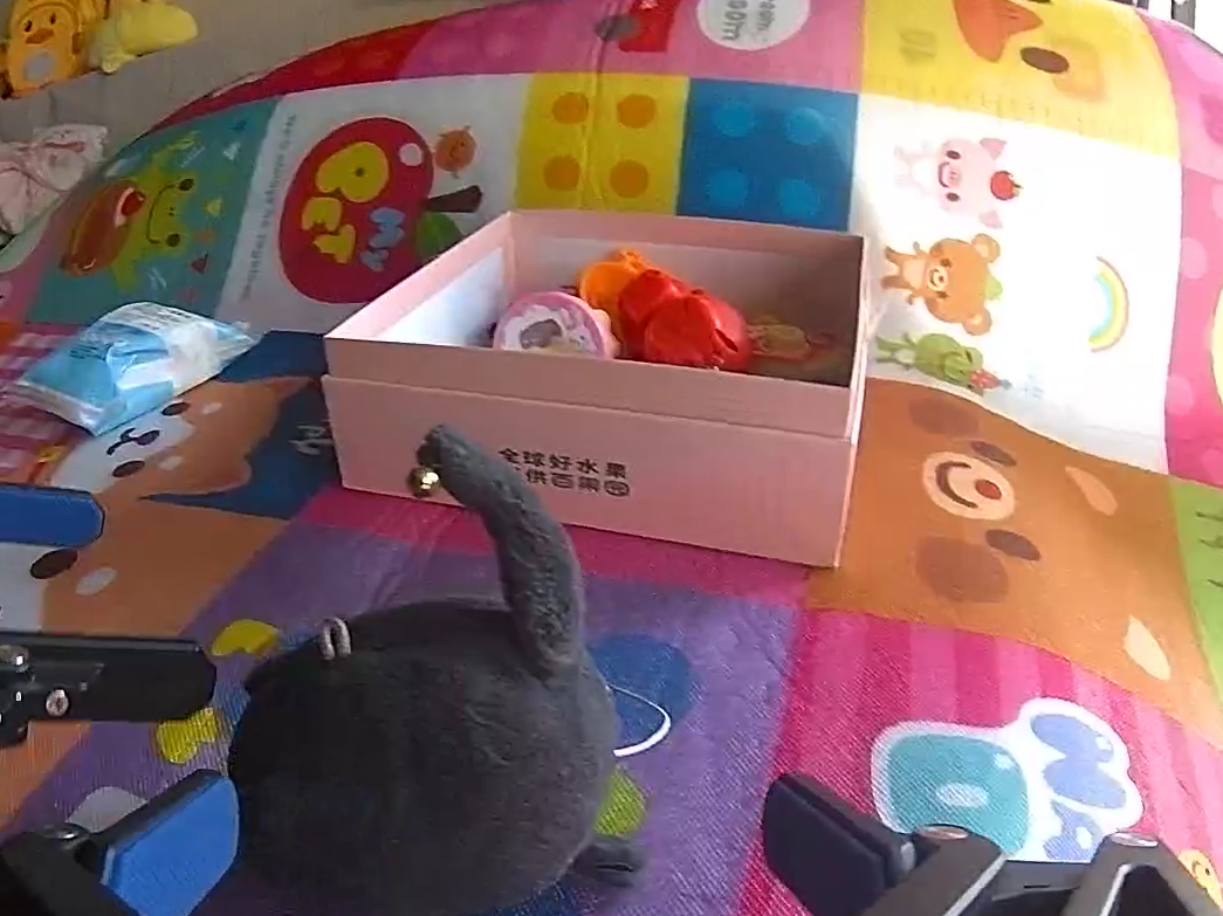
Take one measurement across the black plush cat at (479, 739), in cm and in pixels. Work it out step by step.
Actual size ≈ 7.1 cm
Opposite edges: (323, 624), (596, 826)
Apparent size = √((596 − 323)² + (826 − 624)²) = 340 px
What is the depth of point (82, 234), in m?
0.611
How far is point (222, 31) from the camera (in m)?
1.292
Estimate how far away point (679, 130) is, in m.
0.453
